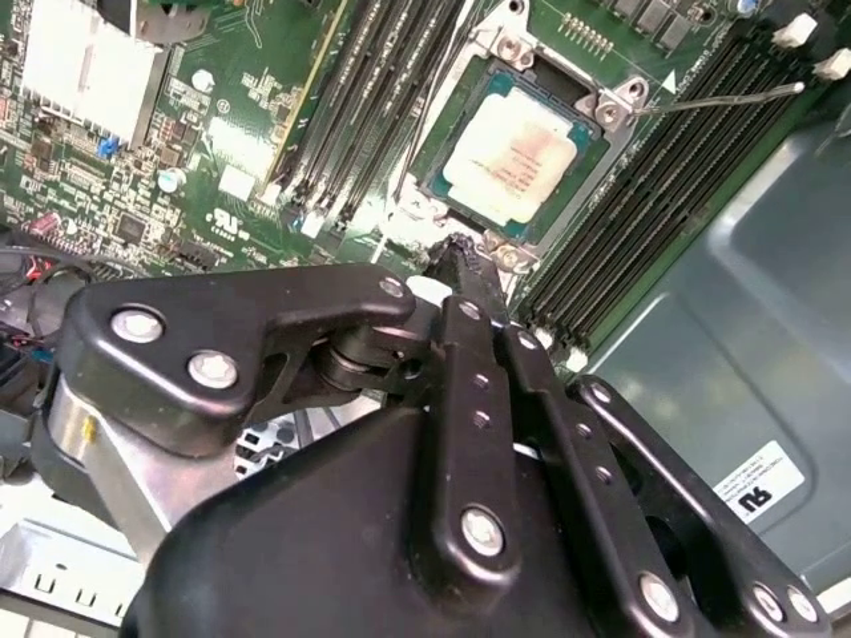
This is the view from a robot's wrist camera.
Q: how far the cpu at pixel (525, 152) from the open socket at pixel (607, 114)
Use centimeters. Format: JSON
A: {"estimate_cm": 3.4}
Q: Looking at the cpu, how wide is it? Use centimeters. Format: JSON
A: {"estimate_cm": 4.5}
